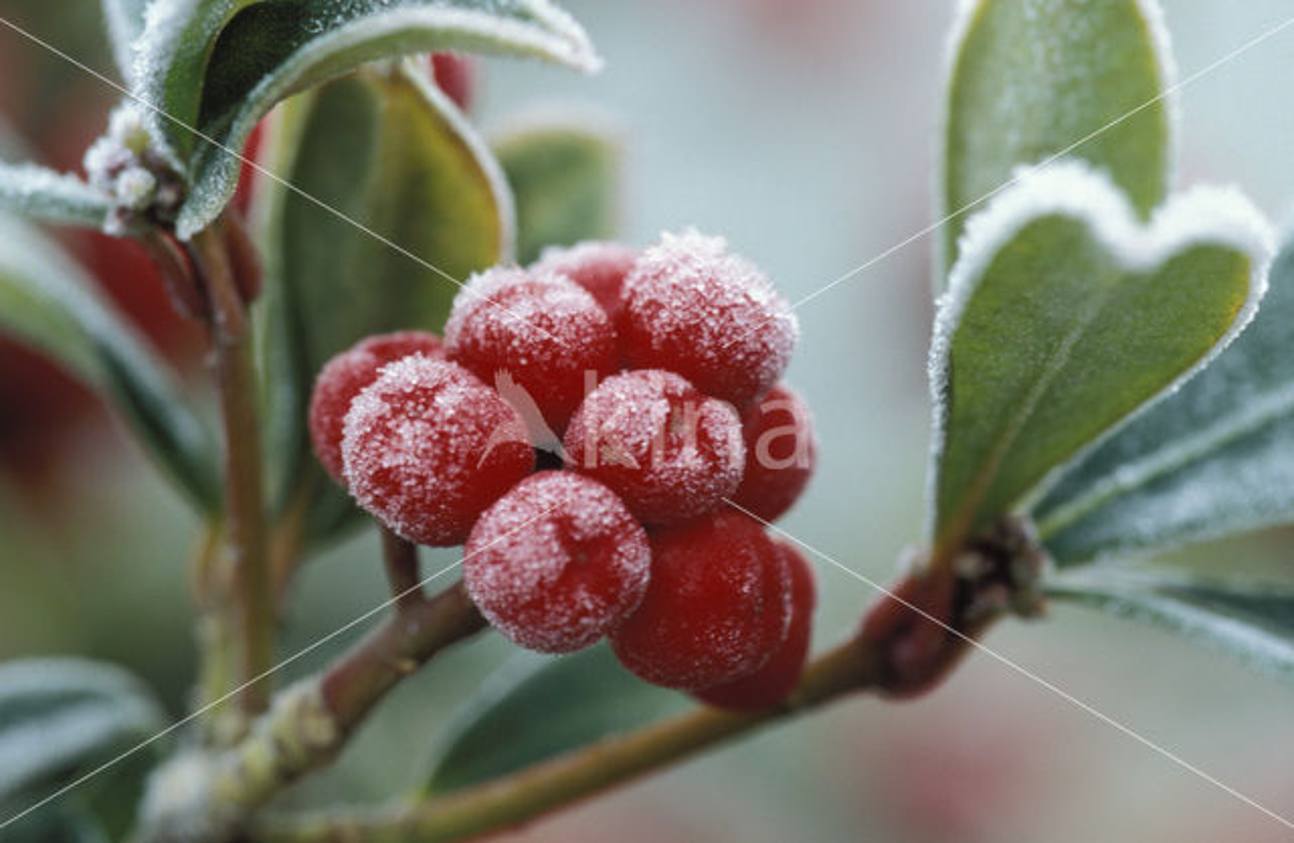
I'm trying to tell which is farther from the camera, the cluster of red berries seen at column 621, row 449 or the green leaf seen at column 375, row 245.

The green leaf.

Would you mind estimating how wide the cluster of red berries seen at column 621, row 449 is?

Approx. 2.2 centimeters.

How broad is the green leaf seen at column 375, row 245?

Approx. 1.4 centimeters.

